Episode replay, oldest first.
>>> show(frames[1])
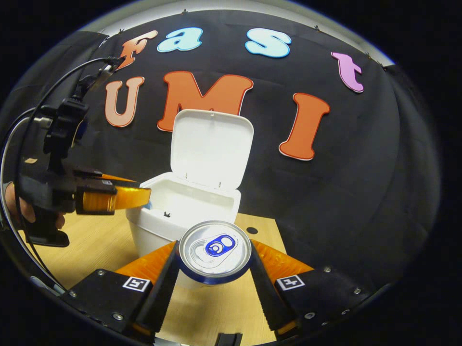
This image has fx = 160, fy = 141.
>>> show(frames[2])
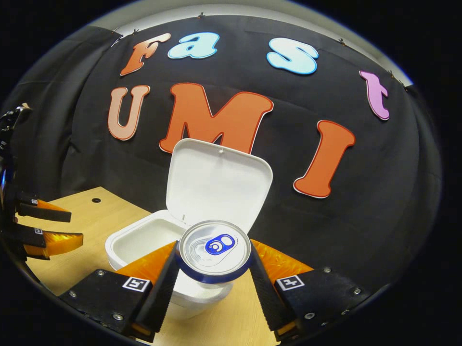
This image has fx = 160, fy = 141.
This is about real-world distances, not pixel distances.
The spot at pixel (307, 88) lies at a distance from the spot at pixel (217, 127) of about 316 millimeters.
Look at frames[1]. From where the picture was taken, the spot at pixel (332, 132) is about 419 millimeters away.
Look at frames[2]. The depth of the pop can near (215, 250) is 115 millimeters.
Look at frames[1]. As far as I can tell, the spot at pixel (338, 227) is 558 millimeters from the camera.
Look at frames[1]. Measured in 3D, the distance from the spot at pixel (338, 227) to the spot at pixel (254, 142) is 598 millimeters.
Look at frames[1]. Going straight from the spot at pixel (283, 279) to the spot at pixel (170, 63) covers 646 millimeters.
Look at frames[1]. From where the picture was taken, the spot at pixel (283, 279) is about 68 millimeters away.
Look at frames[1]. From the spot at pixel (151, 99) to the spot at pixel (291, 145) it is 514 millimeters.
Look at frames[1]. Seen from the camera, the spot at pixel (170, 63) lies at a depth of 378 millimeters.
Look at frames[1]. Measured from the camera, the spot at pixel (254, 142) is 479 millimeters away.
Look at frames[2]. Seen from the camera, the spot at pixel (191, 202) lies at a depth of 274 millimeters.
